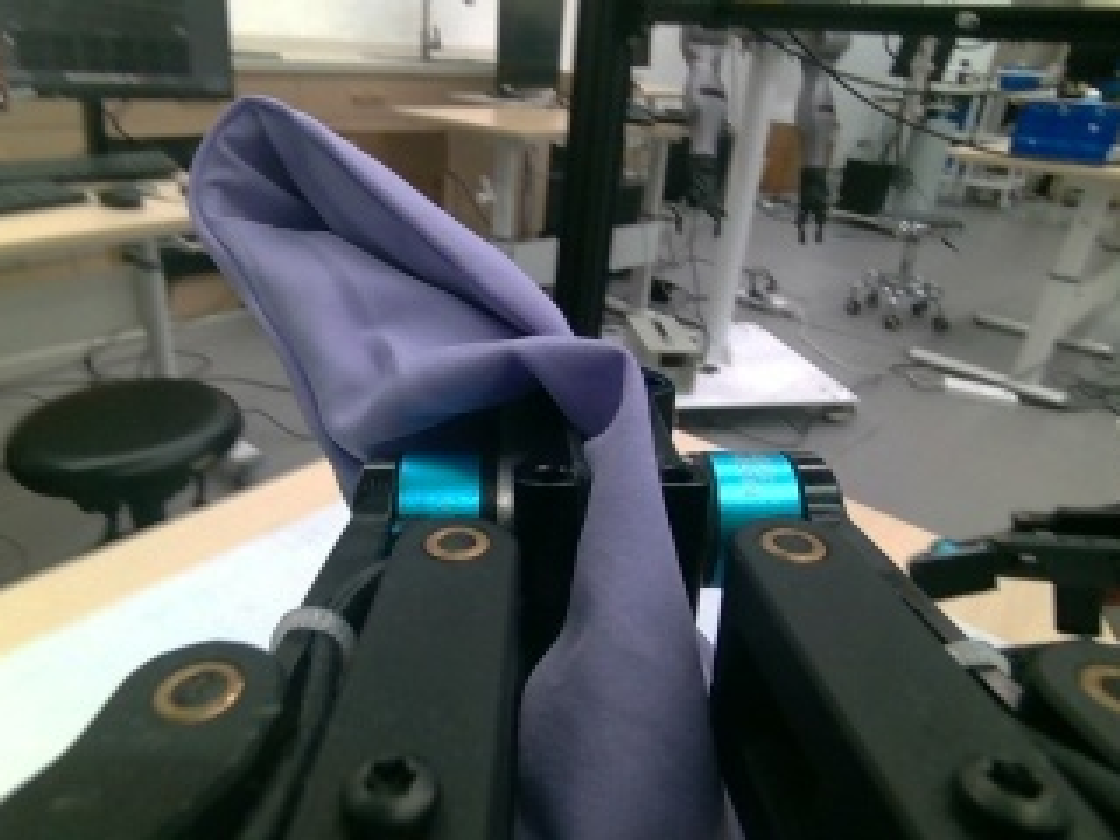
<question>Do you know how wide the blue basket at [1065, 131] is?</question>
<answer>15.6 cm</answer>
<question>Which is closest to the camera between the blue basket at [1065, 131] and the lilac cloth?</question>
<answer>The lilac cloth</answer>
